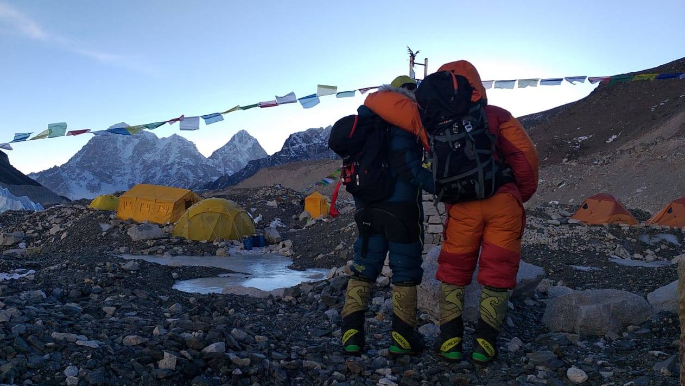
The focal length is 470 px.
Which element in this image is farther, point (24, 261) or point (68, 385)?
point (24, 261)

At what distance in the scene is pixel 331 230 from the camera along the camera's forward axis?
13790 millimetres

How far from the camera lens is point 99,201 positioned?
19.3 m

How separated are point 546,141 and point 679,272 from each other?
123 ft

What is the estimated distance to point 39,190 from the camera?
5850cm

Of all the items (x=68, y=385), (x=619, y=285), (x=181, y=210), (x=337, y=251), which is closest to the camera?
(x=68, y=385)

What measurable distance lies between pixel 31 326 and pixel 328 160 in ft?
203

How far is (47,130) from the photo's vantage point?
9.75m

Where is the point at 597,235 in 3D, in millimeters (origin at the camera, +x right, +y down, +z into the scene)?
(5500, 919, 10221)

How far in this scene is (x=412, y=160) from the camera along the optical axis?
3.13m

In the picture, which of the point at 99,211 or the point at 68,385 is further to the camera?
the point at 99,211

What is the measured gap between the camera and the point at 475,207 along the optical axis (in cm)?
301

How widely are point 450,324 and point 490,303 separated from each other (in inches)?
11.7

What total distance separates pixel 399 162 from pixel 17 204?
2868 centimetres

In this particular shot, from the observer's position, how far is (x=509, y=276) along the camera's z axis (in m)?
2.99

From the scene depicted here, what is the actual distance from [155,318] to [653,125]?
35.2 metres

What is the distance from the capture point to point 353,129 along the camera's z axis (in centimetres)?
314

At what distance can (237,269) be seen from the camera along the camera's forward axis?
9990mm

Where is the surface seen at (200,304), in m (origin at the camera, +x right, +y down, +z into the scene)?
(-1.49, 1.16, 4.97)

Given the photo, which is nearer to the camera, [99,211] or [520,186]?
[520,186]

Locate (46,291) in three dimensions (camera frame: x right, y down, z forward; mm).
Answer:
(-2782, 922, 4472)

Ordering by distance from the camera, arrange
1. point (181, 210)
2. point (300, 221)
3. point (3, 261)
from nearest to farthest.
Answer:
point (3, 261), point (181, 210), point (300, 221)

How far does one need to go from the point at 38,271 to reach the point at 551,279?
7.88m
